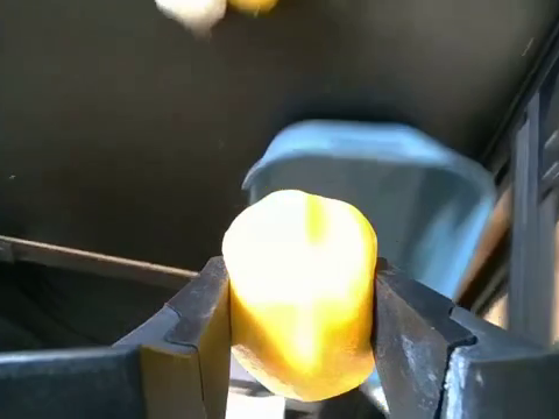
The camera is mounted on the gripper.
Comparing the light blue basket @ (x=440, y=198) with the spot at pixel (x=63, y=113), the object at greater depth is the spot at pixel (x=63, y=113).
Comparing the spot at pixel (x=124, y=232) with the yellow lemon @ (x=299, y=285), the object at greater depth is the spot at pixel (x=124, y=232).
Comparing the spot at pixel (x=390, y=55) with the spot at pixel (x=234, y=205), the object at greater depth is the spot at pixel (x=234, y=205).
Comparing the spot at pixel (x=524, y=314) with the spot at pixel (x=132, y=309), the object at greater depth is the spot at pixel (x=132, y=309).
